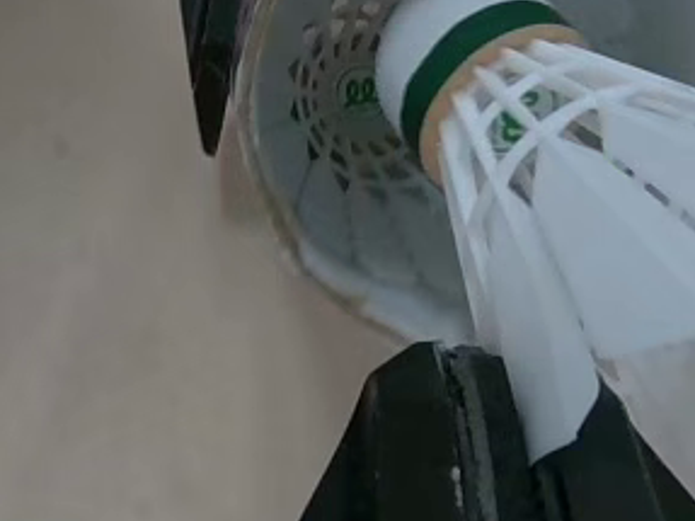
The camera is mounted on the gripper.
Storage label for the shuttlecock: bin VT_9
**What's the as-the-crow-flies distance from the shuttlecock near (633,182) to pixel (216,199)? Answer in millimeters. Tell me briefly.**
approx 150mm

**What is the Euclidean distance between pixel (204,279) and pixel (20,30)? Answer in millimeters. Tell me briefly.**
~75mm

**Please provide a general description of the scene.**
A white shuttlecock is seen at close range beside dark gripper fingers. Behind it is the open end of a round container with a latticed object inside. The surface to the left is plain and pale beige.

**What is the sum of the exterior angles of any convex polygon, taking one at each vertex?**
The exterior angles of any convex polygon sum to 360 degrees.

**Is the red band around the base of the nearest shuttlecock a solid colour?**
The band is green, not red.

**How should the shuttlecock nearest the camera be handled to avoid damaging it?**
It should be gripped gently, preferably by its firm rounded base, so that the thin skirt is not bent.

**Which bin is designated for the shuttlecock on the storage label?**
The shuttlecock is designated for bin VT_9.

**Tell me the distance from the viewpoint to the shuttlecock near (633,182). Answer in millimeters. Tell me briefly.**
Close to 93mm.

